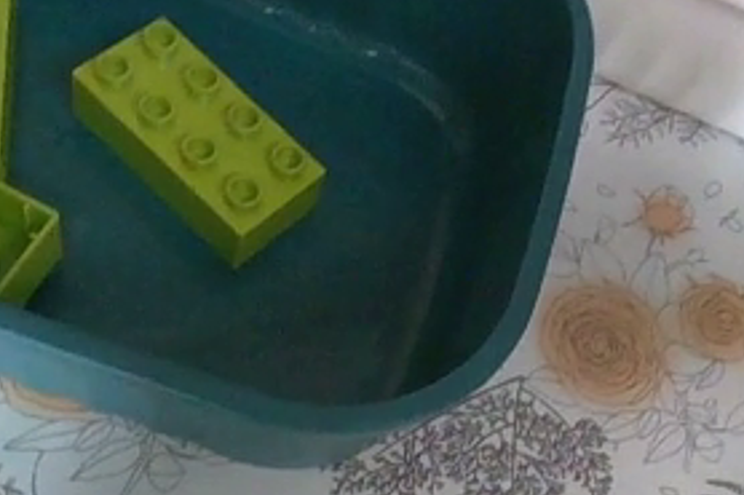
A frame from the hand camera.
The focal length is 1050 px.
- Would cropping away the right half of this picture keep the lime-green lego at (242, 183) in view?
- Yes.
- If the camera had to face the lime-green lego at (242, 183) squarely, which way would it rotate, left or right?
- Left.
